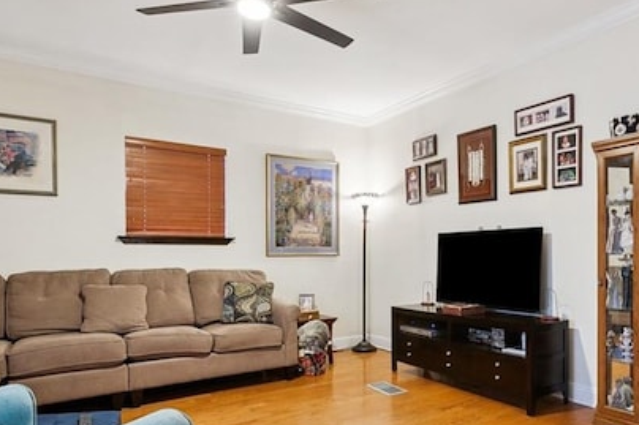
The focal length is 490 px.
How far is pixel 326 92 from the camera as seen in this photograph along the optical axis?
494 centimetres

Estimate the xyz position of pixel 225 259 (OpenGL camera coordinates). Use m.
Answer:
(-0.89, -0.47, -4.88)

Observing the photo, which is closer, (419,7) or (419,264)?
(419,7)

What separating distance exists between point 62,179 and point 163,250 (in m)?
0.96

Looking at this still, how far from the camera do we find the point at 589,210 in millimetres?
3214

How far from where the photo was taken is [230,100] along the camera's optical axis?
198 inches

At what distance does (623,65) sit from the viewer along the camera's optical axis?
3.07 m

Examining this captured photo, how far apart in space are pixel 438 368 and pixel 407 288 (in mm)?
1309

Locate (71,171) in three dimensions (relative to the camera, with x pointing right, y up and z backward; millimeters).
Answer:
(-1993, 317, -4332)

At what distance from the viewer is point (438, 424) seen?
2.89 meters

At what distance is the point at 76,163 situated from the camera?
4.35 metres

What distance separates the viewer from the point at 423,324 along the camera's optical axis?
13.2 ft

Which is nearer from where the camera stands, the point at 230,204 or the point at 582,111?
the point at 582,111

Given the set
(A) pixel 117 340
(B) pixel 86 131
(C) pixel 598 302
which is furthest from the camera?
(B) pixel 86 131

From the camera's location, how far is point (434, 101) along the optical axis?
4.77m

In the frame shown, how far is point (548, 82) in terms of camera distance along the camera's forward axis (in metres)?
3.59

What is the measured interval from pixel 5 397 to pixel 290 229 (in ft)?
11.9

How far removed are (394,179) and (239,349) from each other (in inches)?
97.2

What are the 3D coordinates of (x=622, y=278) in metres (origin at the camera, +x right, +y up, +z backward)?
(1.85, -0.40, -2.80)

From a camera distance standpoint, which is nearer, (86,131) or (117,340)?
(117,340)

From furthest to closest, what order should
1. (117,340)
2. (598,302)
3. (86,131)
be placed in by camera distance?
(86,131)
(117,340)
(598,302)

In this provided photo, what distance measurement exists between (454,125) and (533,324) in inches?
82.7

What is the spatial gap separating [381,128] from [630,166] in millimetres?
3072
